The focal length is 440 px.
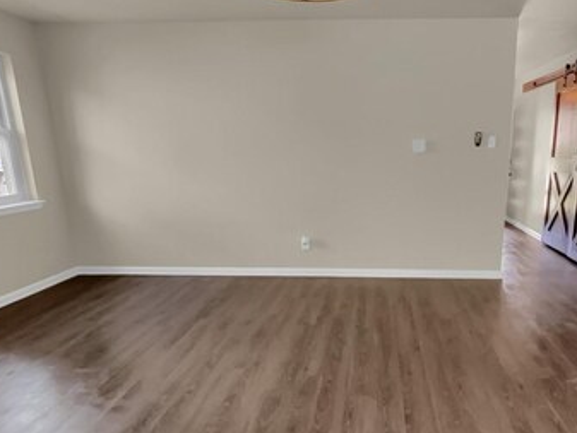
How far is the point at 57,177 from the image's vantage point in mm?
4836

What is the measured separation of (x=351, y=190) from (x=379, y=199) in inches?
11.1

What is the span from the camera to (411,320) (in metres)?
3.20

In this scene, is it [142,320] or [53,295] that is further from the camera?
[53,295]

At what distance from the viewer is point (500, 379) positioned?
89.9 inches

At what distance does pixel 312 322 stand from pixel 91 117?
301 cm

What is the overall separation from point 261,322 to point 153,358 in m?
0.80

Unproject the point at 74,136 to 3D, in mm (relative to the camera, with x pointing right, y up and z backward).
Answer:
(-2000, 741, -4768)

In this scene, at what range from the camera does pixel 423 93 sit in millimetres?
4090

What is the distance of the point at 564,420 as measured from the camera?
1.87 metres

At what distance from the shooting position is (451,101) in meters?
4.05

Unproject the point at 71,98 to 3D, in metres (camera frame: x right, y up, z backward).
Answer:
(-1.99, 1.08, -4.72)

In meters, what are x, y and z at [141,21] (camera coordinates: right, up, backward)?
(-1.26, 1.72, -4.43)

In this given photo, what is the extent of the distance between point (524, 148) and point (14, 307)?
6.71 metres

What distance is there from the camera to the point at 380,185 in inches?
168

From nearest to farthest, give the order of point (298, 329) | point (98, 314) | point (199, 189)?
point (298, 329) → point (98, 314) → point (199, 189)

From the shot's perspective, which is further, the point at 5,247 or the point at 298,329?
the point at 5,247

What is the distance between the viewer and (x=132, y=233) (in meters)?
4.83

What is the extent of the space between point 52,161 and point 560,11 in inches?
191

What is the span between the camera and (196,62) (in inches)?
174

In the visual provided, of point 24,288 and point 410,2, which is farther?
point 24,288

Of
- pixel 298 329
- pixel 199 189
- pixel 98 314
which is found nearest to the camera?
pixel 298 329

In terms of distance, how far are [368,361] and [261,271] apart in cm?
217
